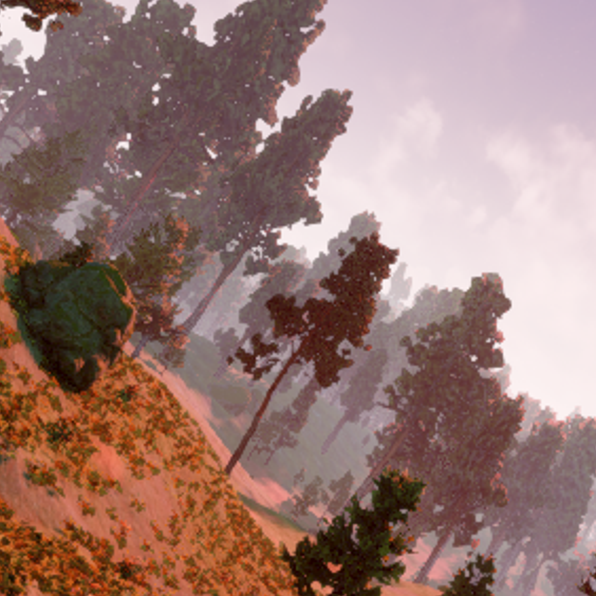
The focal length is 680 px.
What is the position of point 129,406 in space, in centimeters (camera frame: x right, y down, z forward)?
(-587, 416, 2717)

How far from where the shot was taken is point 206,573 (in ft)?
85.0

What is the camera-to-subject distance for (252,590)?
28.2 m

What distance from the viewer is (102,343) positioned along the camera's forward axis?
80.6 feet

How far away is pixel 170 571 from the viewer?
23330mm

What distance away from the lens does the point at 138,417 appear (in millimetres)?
26997

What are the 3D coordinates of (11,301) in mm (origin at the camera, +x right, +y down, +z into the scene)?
(-7903, 183, 22025)

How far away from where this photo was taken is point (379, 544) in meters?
24.3

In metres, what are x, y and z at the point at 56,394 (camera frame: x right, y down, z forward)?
(-7.07, 3.05, 22.96)

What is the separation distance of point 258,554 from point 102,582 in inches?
599

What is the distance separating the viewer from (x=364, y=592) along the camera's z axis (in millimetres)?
23959

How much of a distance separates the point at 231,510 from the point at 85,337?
10946 mm

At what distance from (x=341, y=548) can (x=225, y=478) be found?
29.0 feet

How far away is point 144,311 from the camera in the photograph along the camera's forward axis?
74.5 m

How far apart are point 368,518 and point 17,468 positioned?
13320 millimetres

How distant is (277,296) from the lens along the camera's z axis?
59286 millimetres

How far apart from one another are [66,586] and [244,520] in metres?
19.4

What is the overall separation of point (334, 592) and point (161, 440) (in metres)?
8.81
